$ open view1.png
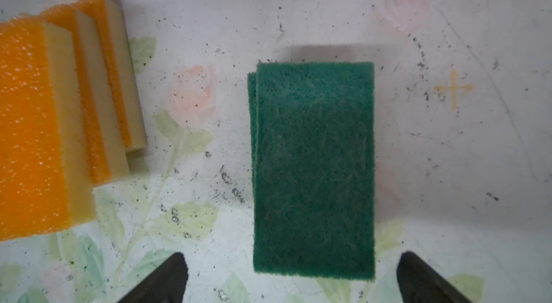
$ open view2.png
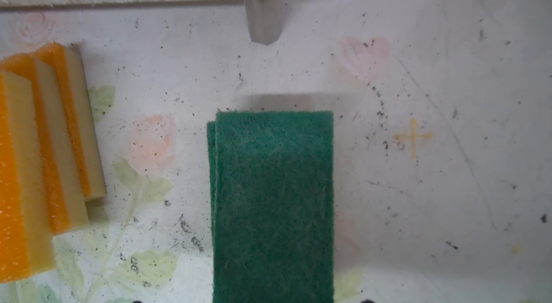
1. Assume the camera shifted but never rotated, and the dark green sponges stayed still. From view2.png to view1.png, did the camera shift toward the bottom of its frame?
yes
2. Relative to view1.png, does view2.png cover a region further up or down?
up
